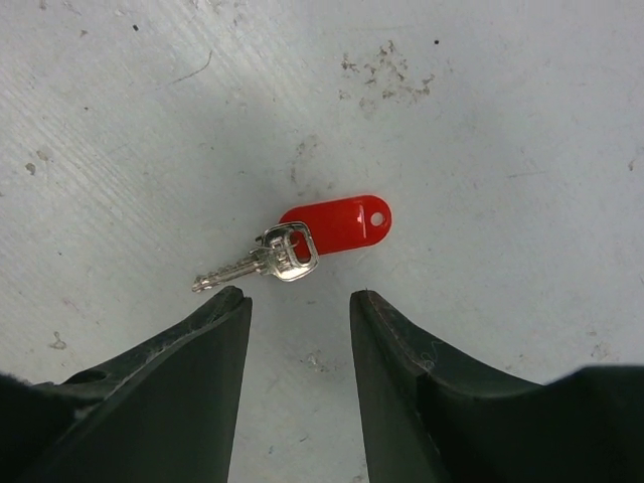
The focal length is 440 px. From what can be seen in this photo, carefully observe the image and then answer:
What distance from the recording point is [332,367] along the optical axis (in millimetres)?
204

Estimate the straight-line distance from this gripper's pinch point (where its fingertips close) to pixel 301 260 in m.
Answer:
0.035

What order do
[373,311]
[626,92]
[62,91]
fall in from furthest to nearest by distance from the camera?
1. [626,92]
2. [62,91]
3. [373,311]

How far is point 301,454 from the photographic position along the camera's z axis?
0.215m

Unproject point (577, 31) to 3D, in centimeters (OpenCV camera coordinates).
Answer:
(10.6, -8.7, 18.3)

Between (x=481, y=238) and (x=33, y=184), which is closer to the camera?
(x=33, y=184)

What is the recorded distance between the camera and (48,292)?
0.167 meters

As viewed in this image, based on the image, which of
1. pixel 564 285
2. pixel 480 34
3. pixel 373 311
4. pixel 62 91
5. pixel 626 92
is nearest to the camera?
pixel 373 311

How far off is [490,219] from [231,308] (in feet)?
0.435

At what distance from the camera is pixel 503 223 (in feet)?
0.662

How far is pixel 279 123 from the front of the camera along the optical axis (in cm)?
16.8

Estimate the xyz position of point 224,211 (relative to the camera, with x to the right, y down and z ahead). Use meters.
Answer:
(-0.039, -0.012, 0.173)

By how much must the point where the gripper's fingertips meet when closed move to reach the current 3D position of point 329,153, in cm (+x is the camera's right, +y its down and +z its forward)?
(1.1, -5.3, 2.6)

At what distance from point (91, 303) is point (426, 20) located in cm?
17.3

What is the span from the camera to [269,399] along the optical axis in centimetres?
20.2

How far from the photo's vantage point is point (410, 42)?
170mm

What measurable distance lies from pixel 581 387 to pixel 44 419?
4.6 centimetres

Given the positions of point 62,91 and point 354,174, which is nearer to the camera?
point 62,91

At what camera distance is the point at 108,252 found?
0.168 meters

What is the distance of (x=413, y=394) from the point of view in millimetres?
67

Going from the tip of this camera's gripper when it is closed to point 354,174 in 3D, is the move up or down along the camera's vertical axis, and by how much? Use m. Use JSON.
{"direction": "up", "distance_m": 0.045}

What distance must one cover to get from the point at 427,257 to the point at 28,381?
17.8 centimetres

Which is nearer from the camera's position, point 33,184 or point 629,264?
point 33,184

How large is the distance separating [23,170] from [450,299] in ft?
0.605

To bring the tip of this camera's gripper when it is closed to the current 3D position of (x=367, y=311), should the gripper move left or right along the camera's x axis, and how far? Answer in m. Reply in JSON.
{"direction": "right", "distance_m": 0.020}

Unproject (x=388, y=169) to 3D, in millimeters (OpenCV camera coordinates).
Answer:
(28, -30, 183)

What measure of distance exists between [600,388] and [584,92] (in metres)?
0.198
